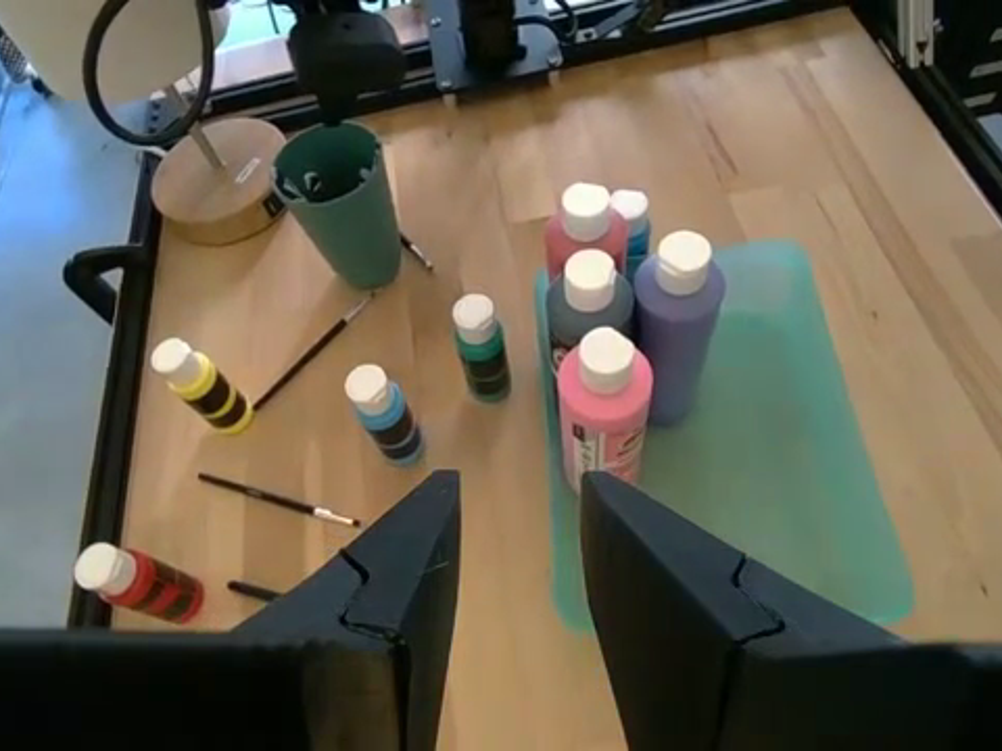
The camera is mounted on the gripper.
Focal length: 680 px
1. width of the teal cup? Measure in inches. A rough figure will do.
3 inches.
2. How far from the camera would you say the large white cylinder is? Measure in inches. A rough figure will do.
19 inches.
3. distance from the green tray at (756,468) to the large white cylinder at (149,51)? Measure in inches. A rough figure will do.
20 inches.
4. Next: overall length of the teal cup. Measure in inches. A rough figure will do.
5 inches.
